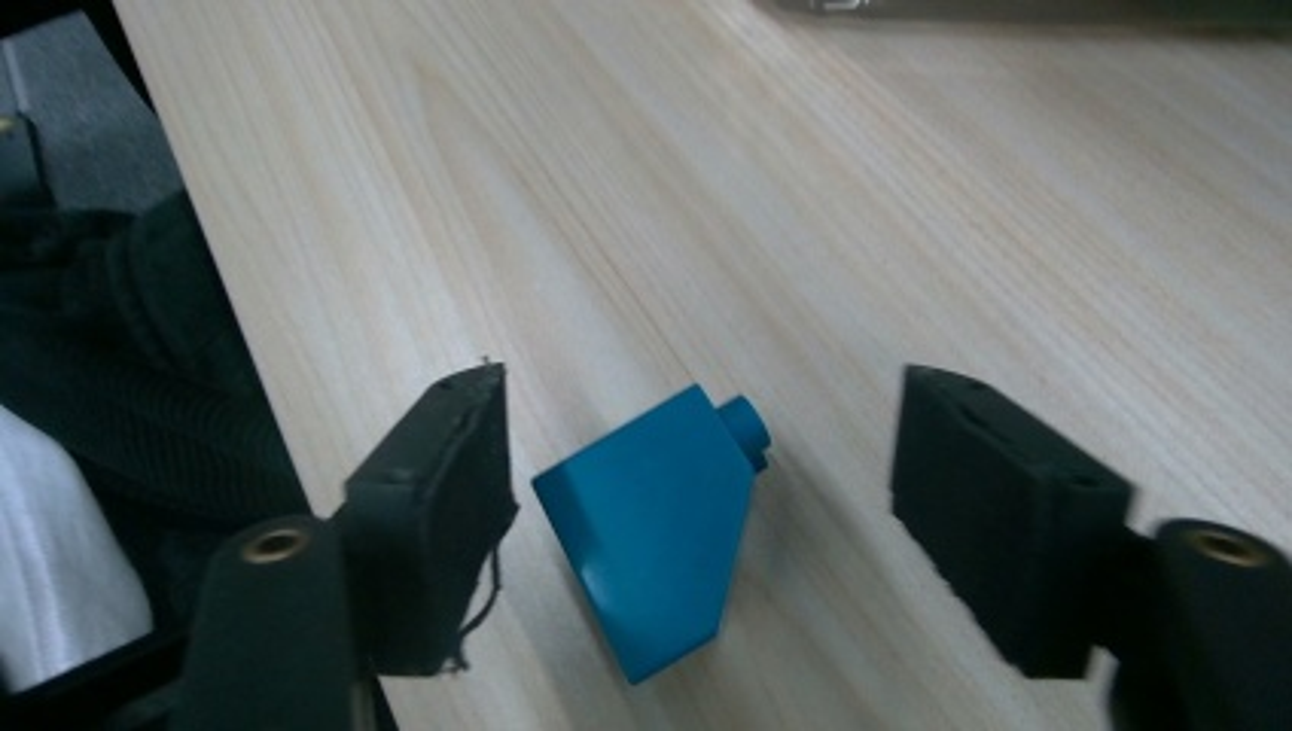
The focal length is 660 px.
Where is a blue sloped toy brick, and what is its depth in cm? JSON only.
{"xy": [656, 534], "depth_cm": 9.2}
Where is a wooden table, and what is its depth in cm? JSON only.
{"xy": [915, 229], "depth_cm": 13.8}
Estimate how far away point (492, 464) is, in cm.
8.5
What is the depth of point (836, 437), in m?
0.125
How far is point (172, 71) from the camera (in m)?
0.191
